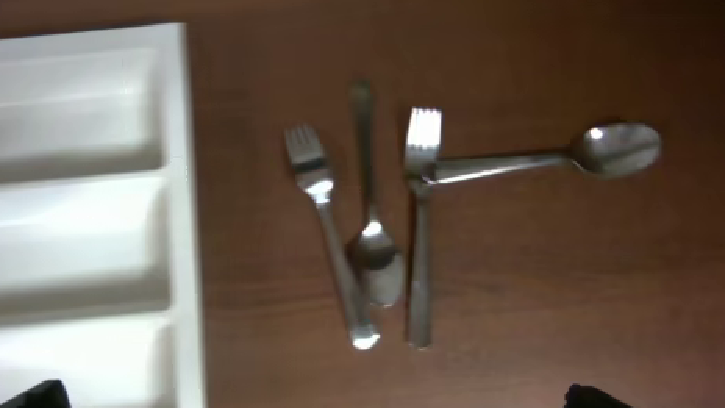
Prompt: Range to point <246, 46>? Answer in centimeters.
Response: about 44.3cm

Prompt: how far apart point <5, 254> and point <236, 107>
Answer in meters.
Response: about 0.223m

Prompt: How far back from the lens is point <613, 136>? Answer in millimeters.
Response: about 446mm

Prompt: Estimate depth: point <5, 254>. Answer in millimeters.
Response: about 380mm

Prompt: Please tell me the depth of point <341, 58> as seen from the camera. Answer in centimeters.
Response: about 44.8cm

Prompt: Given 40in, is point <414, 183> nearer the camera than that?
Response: yep

